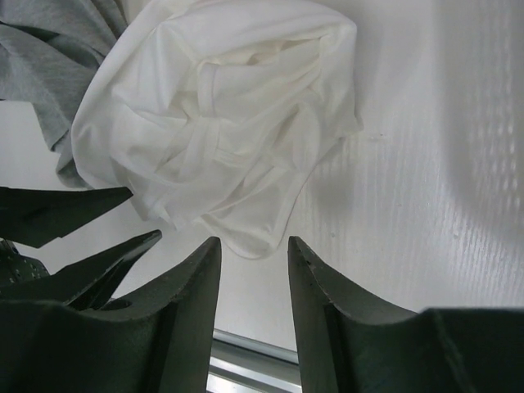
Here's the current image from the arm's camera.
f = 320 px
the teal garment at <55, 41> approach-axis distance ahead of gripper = 16 cm
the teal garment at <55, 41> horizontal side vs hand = left
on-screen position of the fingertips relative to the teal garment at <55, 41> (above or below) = below
